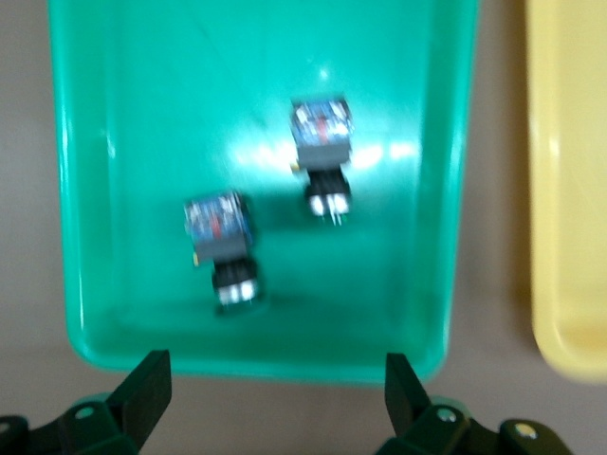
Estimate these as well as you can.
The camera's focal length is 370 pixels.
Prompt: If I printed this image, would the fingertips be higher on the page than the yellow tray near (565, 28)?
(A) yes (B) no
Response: B

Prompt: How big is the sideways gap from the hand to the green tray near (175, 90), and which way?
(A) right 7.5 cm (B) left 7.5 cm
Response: B

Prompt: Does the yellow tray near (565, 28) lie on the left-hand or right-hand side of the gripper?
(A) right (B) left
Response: A

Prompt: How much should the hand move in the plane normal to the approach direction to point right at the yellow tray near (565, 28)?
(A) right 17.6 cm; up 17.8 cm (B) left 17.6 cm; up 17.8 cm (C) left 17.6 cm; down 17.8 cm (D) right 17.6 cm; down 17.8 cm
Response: A

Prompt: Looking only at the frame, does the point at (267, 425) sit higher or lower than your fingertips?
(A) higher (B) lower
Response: B

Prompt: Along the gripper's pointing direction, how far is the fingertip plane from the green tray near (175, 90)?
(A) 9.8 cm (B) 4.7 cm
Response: A

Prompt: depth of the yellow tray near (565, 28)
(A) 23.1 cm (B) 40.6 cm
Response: A

